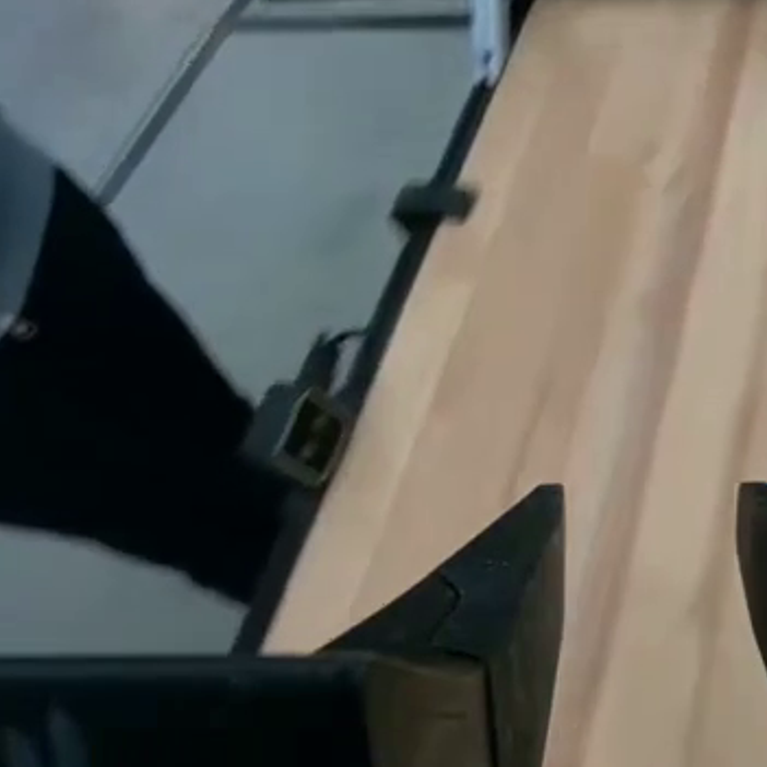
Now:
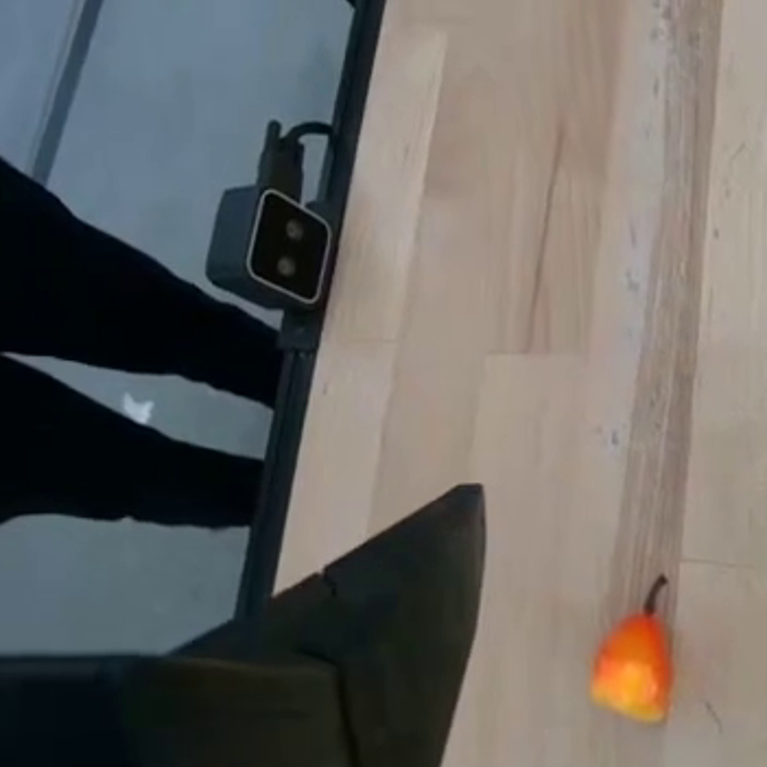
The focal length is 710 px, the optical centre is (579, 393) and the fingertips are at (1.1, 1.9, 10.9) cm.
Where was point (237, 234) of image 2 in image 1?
[274, 425]
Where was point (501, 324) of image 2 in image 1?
[471, 532]
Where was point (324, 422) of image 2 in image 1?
[310, 576]
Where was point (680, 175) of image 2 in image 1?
[633, 441]
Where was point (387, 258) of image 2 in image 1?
[389, 457]
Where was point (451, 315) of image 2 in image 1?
[431, 516]
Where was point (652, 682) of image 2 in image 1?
out of view
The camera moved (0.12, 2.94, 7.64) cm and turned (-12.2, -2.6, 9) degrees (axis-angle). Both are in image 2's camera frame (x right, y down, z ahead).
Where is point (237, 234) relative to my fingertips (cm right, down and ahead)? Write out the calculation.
In image 1: (274, 425)
Lens distortion: small
With the camera's turn undone = (274, 425) rotated by (12.2, 2.6, -9) degrees = (307, 319)
Parallax in y = 319 - 234 = 85 px
Pixels from centre = 319 - 393 = -74 px
Depth = (focal length · move down - pixels from centre · move ahead) / parallax = (710 · 2.94 - (-74) · 7.64) / 85 = (2087.4 - (-565.36)) / 85 = 2652.76 / 85 = 31.2 cm
Right of the camera = (x - centre x) · depth / focal length = (237 - 579) · 31.2 / 710 = -15.0 cm
Down from the camera = (y - centre y) · depth / focal length = (234 - 393) · 31.2 / 710 = -7.0 cm
Offset = (right, down, depth) - fingertips = (-15.0, -7.0, 31.2) - (1.1, 1.9, 10.9) = (-16.1, -8.9, 20.3) cm
Between the fingers? no
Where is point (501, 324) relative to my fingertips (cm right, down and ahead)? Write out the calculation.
In image 1: (471, 532)
Lens distortion: small
With the camera's turn undone = (471, 532) rotated by (12.2, 2.6, -9) degrees = (516, 392)
Parallax in y = 392 - 324 = 68 px
Pixels from centre = 392 - 393 = -1 px
Depth = (focal length · move down - pixels from centre · move ahead) / parallax = (710 · 2.94 - (-1) · 7.64) / 68 = (2087.4 - (-7.64)) / 68 = 2095.04 / 68 = 30.8 cm
Right of the camera = (x - centre x) · depth / focal length = (501 - 579) · 30.8 / 710 = -3.4 cm
Down from the camera = (y - centre y) · depth / focal length = (324 - 393) · 30.8 / 710 = -3.0 cm
Offset = (right, down, depth) - fingertips = (-3.4, -3.0, 30.8) - (1.1, 1.9, 10.9) = (-4.5, -4.9, 19.9) cm
Between the fingers? no
